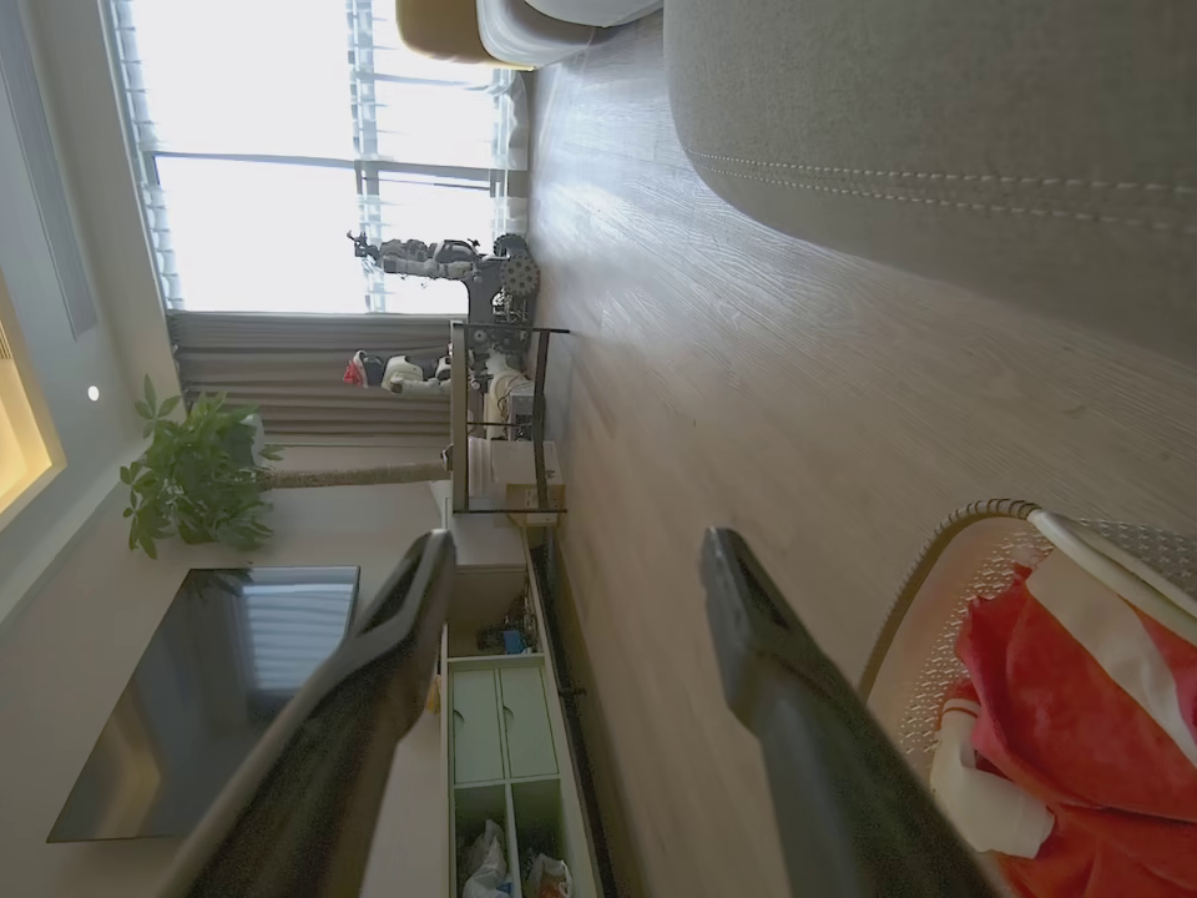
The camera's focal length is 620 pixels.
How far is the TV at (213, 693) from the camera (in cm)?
227.1
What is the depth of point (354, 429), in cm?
398.6
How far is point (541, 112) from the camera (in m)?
3.169
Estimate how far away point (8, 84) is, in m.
2.916
